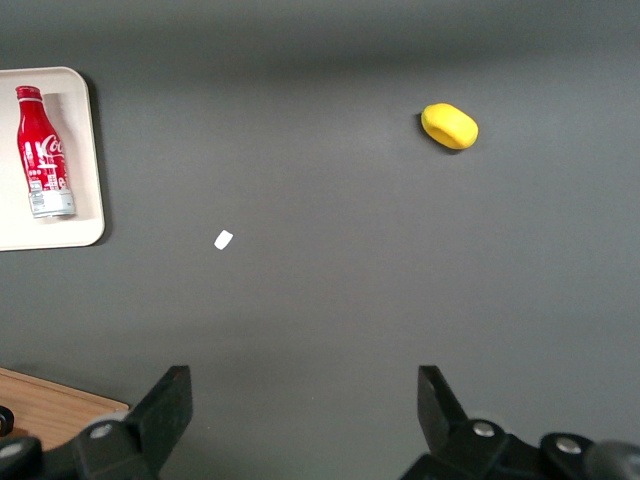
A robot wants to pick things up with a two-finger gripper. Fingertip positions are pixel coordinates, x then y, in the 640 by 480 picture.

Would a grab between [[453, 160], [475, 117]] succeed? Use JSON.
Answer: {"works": true}

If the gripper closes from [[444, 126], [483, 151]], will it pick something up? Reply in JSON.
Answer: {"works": false, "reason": "finger_hits_object"}

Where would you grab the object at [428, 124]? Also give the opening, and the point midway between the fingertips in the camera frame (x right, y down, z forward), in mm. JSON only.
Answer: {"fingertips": [[433, 154], [455, 99]], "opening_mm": 87, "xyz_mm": [178, -169, 570]}

